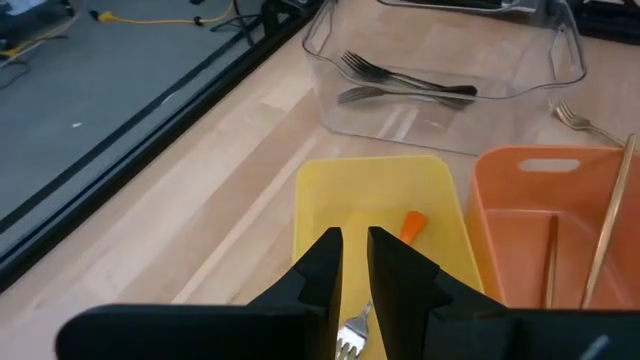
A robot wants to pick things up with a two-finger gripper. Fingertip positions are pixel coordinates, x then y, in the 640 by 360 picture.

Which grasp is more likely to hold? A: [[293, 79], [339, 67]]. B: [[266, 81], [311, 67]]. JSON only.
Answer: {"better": "A", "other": "misses"}

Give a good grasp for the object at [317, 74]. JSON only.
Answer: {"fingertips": [[298, 73], [338, 70]]}

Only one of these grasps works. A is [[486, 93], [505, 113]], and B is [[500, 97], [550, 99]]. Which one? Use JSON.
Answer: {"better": "A", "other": "slips"}

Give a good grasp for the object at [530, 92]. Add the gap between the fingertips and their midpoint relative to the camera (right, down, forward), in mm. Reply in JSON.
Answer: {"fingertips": [[515, 87], [527, 109]], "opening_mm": 43, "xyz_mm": [248, -107, 402]}

